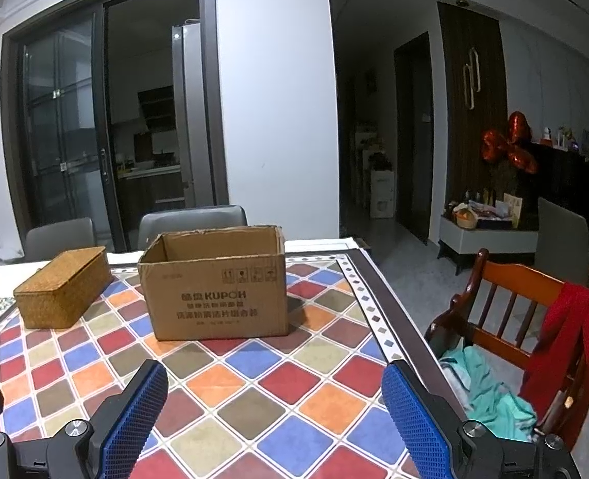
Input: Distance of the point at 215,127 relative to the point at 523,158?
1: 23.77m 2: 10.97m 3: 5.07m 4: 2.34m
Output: 4: 2.34m
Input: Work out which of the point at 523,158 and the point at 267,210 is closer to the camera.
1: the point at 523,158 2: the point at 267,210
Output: 2: the point at 267,210
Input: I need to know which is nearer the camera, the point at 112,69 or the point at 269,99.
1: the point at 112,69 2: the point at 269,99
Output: 2: the point at 269,99
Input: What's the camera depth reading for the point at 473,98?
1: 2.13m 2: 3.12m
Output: 1: 2.13m
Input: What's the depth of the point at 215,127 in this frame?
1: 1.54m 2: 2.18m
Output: 1: 1.54m
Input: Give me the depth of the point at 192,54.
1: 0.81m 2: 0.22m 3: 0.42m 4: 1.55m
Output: 4: 1.55m
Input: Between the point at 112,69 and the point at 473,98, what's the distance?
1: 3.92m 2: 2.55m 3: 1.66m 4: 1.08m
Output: 1: 3.92m
